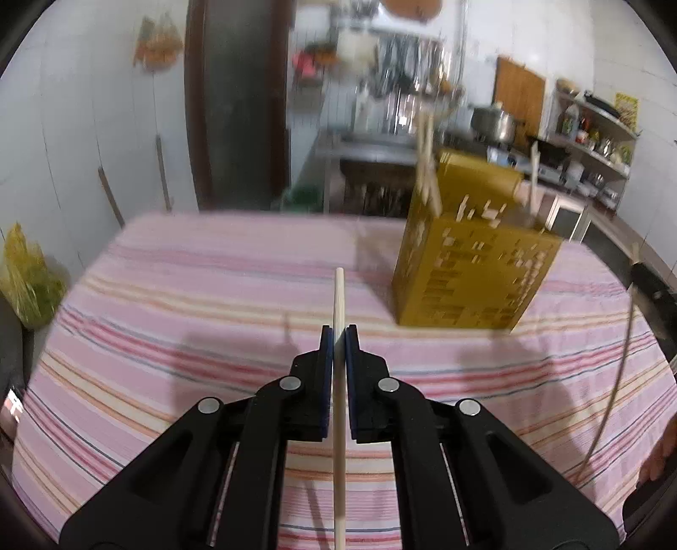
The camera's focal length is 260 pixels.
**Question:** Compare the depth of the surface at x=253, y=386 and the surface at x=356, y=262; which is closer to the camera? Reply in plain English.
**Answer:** Should be the surface at x=253, y=386.

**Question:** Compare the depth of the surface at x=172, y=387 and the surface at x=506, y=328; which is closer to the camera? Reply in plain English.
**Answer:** Should be the surface at x=172, y=387.

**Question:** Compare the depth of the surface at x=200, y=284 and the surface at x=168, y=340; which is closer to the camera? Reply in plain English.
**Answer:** Should be the surface at x=168, y=340.

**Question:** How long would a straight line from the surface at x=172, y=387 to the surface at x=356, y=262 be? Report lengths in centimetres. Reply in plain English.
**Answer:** Estimated: 25.9 centimetres.

